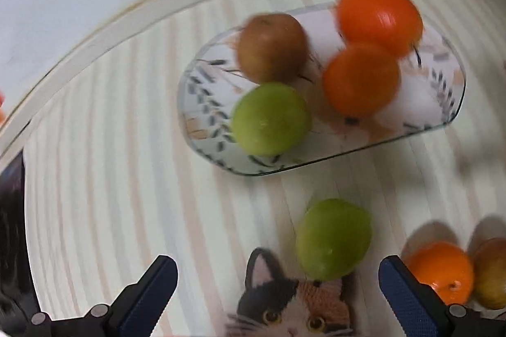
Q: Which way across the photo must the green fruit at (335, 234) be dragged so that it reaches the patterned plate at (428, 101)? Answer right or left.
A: right
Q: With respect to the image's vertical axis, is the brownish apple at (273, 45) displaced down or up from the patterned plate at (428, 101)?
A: up
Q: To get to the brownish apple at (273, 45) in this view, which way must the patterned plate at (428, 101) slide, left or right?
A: left
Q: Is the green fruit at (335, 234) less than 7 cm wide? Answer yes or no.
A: yes
